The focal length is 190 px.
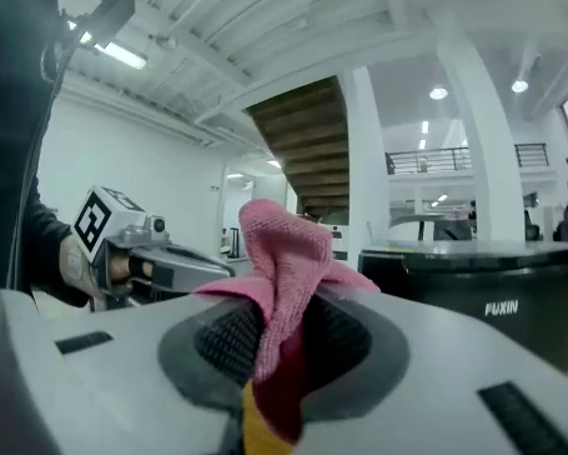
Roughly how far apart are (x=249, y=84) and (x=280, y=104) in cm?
47.4

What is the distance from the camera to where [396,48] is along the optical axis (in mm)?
974

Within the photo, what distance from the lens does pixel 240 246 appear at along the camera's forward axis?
185.08 inches

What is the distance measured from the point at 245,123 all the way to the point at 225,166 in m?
1.371

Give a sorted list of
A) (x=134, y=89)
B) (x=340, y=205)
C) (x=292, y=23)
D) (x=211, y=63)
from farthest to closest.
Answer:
(x=340, y=205)
(x=134, y=89)
(x=211, y=63)
(x=292, y=23)

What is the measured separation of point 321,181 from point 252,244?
10.210 feet

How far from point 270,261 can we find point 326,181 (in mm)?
3086

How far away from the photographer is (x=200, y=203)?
3363mm

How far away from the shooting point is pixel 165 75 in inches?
65.05

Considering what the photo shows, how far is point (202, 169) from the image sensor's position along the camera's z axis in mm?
3304

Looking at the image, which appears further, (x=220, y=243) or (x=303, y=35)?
(x=220, y=243)

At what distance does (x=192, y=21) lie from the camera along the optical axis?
0.977m

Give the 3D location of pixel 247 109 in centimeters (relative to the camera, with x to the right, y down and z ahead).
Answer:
(-52.1, -164.3, 228.4)

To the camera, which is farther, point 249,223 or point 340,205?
point 340,205

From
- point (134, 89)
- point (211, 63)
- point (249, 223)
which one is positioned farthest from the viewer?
point (134, 89)

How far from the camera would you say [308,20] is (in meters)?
1.016

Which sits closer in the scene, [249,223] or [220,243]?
[249,223]

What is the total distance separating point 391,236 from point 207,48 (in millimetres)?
2561

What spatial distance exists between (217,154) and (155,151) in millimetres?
1283

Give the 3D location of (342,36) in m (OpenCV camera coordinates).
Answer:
(0.546, -1.663, 1.107)

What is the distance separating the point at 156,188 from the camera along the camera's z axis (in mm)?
2646

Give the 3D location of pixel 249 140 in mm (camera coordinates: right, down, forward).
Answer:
(-648, -1566, 3150)

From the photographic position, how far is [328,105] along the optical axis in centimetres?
195.1
